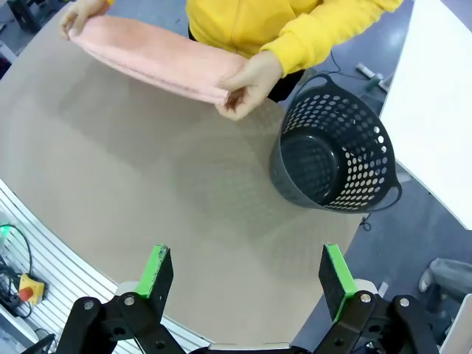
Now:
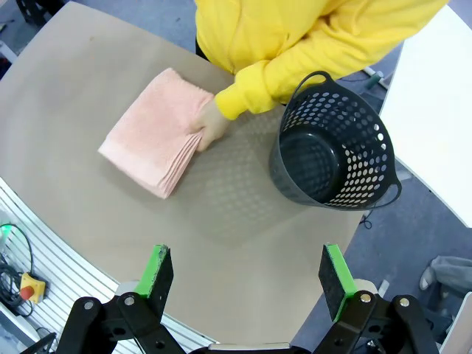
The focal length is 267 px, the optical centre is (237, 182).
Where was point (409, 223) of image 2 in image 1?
[408, 225]
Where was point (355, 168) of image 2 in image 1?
[355, 171]
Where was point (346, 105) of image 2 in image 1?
[346, 107]
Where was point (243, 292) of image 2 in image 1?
[243, 294]
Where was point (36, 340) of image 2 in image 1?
[35, 341]
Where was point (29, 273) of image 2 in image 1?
[28, 274]
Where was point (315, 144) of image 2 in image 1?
[315, 146]
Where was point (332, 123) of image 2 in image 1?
[332, 125]
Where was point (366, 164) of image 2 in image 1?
[366, 166]
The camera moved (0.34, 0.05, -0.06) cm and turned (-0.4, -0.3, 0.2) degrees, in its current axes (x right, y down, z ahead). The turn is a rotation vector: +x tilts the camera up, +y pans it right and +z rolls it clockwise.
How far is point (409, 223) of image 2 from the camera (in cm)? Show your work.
Match in image 1: (408, 225)
Lens distortion: too large to triangulate
Depth ≈ 163.6 cm
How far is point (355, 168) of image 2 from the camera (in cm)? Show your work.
Match in image 1: (355, 171)
Lens distortion: too large to triangulate
Depth ≈ 60.3 cm
